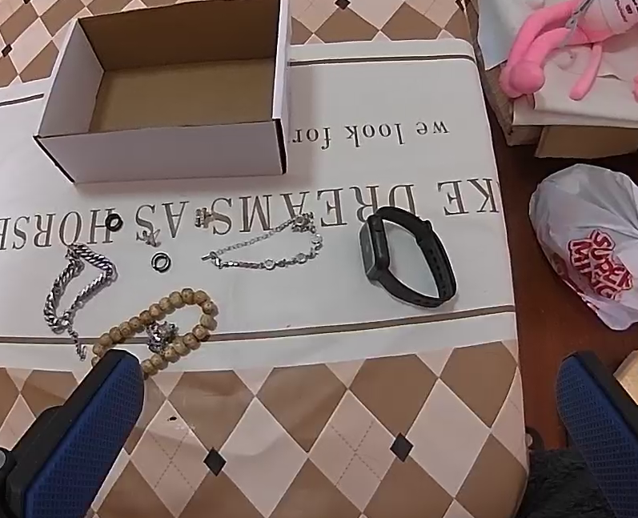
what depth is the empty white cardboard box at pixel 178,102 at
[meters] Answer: Depth: 0.387 meters.
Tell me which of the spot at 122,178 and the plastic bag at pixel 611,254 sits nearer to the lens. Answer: Pretty sure it's the spot at 122,178.
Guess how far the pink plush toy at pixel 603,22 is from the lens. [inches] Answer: Roughly 26.7 inches.
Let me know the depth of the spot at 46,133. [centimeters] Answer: It's 31.2 centimeters away.
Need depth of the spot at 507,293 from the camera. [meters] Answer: Close to 0.335 meters.
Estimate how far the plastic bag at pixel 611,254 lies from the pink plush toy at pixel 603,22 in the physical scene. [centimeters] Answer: I'd say 41.4 centimeters.
